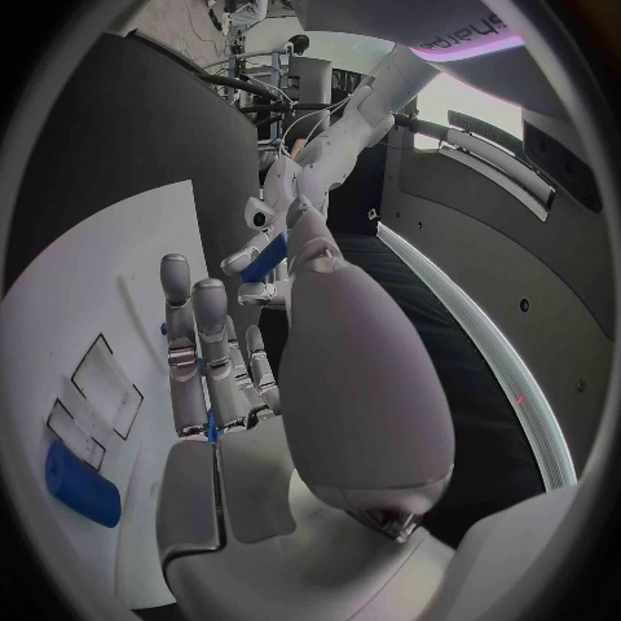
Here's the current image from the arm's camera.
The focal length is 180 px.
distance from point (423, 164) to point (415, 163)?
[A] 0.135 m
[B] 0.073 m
A

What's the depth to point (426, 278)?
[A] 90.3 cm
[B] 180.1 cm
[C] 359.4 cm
B

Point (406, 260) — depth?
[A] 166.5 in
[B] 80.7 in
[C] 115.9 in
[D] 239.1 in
B

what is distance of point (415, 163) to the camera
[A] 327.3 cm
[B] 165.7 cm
B

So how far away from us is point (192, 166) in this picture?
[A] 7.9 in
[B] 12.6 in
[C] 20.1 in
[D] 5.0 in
A

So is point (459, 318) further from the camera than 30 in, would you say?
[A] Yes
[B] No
A

